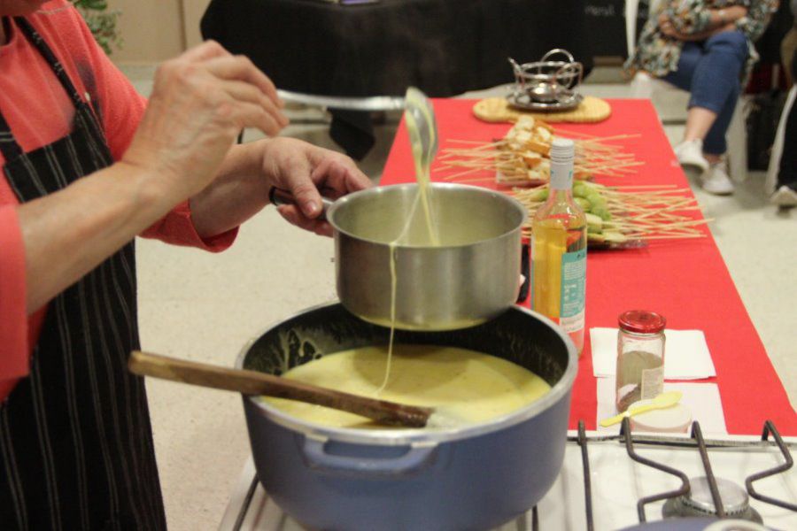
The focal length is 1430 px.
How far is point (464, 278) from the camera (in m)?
1.405
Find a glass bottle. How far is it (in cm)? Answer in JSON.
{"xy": [560, 248], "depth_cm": 176.3}
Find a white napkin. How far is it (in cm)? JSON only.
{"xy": [691, 399], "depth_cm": 171.7}
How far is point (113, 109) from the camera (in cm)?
174.8
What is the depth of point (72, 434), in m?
1.618
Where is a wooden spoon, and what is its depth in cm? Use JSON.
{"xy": [276, 388], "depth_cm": 135.6}
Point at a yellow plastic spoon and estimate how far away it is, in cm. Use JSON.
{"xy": [646, 407], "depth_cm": 161.5}
